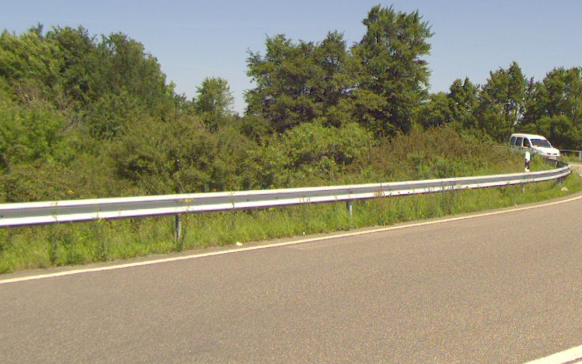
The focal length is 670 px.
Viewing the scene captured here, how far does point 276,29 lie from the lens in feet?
153

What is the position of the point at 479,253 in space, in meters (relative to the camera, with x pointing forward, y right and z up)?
(8.87, 2.50, -0.91)

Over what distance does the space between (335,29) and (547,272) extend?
125 feet

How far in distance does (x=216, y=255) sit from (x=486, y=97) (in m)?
63.5

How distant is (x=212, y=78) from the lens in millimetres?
78954

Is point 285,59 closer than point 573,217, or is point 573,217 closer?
point 573,217

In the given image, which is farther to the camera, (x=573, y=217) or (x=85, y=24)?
(x=85, y=24)

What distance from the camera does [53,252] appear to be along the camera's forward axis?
8672 millimetres

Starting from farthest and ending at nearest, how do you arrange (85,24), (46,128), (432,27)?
(85,24) → (432,27) → (46,128)

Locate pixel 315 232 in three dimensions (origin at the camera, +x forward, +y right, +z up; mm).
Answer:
(11083, 408, -789)

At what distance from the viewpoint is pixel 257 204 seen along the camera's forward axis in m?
14.1

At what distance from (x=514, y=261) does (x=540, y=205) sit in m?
7.50

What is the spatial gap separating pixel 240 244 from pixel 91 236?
91.9 inches

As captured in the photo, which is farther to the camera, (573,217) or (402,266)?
(573,217)

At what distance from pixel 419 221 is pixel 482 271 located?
15.8 feet

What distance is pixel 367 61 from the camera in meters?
43.9

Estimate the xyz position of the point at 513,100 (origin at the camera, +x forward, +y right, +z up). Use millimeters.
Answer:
(67666, 22898, 8038)

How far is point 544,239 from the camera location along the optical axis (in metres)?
10.1

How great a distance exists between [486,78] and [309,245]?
206ft

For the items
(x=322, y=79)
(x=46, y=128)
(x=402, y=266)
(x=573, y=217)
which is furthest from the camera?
(x=322, y=79)

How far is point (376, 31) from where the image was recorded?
4475 cm

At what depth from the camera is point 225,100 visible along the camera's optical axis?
77561 mm

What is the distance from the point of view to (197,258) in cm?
860
